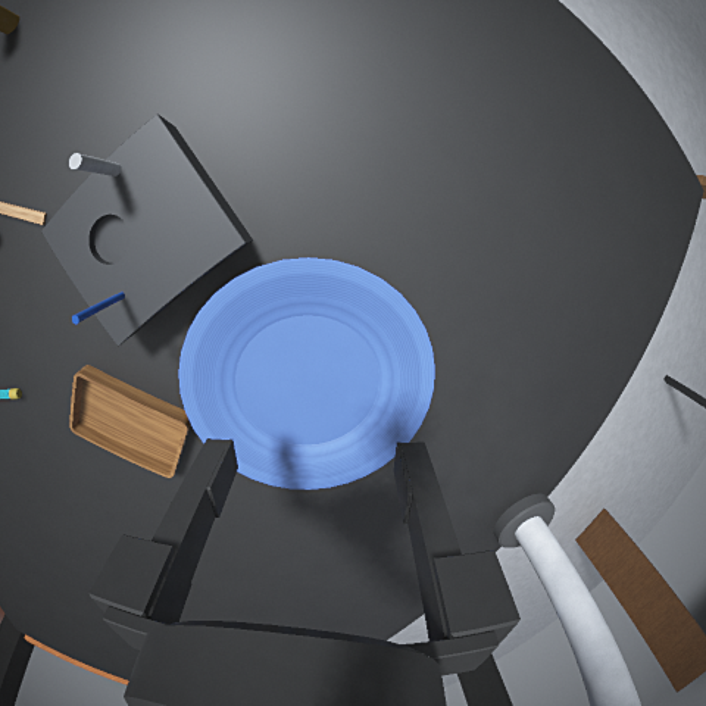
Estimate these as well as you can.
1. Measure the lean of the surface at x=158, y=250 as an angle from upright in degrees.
90
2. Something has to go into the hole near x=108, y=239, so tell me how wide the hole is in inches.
1.3
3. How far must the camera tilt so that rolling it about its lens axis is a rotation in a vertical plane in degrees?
67
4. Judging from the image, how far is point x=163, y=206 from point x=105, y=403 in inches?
7.3
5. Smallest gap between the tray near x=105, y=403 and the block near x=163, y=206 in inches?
2.0
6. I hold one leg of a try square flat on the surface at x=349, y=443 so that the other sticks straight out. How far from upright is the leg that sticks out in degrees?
21
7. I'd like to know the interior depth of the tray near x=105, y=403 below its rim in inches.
0.6
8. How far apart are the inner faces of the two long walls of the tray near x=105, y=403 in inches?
2.5
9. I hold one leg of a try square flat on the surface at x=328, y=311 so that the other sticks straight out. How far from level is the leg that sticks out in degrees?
69
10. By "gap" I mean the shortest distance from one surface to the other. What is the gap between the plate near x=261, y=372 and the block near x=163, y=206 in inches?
0.6
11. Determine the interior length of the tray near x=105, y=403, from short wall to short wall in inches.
4.2
